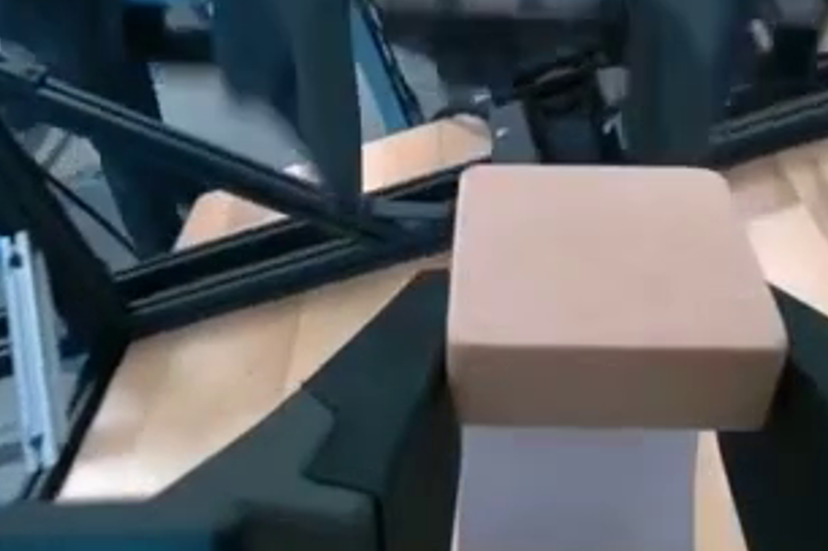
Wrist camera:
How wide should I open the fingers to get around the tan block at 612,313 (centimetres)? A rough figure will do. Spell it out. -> Three centimetres.
